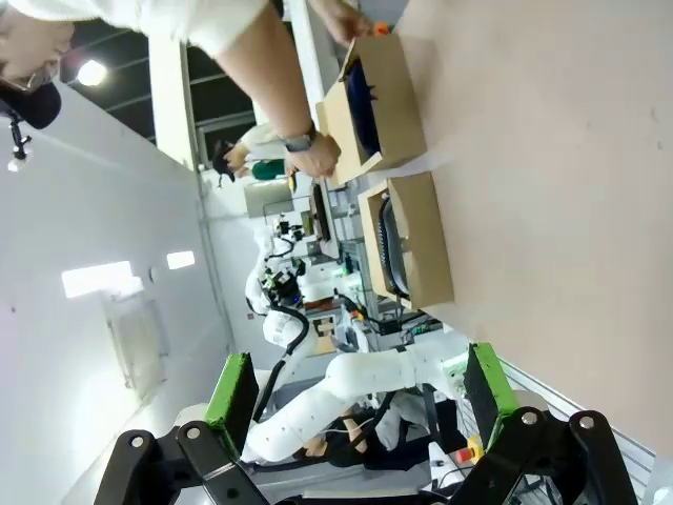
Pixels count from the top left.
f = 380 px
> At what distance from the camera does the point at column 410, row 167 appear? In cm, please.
Approx. 76.6 cm
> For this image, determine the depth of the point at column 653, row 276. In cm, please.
Approx. 23.0 cm
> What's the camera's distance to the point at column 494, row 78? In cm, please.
Approx. 39.3 cm
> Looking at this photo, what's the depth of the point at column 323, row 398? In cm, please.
Approx. 92.8 cm
